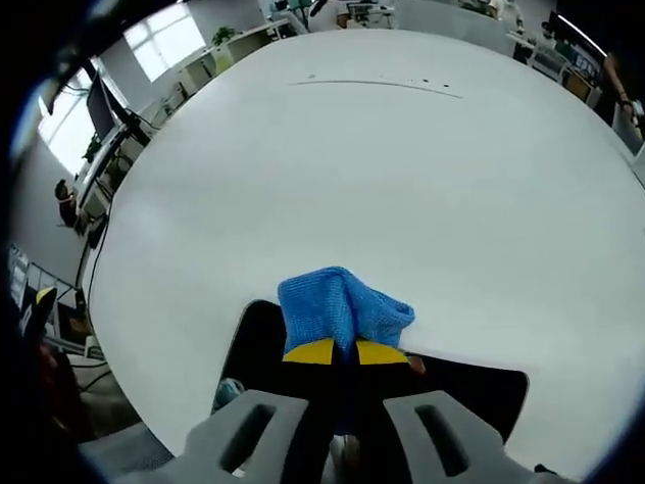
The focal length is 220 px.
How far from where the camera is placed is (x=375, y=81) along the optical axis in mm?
257

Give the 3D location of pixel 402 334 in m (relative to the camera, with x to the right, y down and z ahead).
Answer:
(0.052, 0.061, 0.125)

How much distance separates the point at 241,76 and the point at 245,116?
282 mm

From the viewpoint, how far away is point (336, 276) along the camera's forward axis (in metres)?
0.112

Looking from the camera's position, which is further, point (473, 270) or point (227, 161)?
point (227, 161)

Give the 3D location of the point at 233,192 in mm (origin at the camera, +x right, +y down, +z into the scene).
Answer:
(-96, -53, 212)

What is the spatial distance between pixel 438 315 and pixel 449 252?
0.047 metres

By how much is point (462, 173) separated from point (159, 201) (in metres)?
0.388

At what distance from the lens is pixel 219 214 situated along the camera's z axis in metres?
0.204

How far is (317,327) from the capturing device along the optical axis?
10.8 cm

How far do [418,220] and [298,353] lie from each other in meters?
0.129

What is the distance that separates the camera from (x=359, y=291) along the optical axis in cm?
10.4

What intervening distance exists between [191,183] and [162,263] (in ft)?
0.369

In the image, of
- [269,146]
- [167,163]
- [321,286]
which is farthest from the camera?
[167,163]

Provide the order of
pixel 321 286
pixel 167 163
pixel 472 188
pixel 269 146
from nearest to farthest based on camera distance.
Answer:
1. pixel 321 286
2. pixel 472 188
3. pixel 269 146
4. pixel 167 163

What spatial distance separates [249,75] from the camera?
39.0 cm

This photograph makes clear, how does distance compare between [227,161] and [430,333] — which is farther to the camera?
[227,161]

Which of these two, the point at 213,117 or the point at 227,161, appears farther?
the point at 213,117

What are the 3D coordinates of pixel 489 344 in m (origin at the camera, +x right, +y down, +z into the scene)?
(0.117, 0.073, 0.105)

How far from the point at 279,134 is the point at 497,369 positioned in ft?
1.039

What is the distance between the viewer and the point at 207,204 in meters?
0.215

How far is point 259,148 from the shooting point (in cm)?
23.3

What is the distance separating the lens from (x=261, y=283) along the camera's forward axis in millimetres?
163
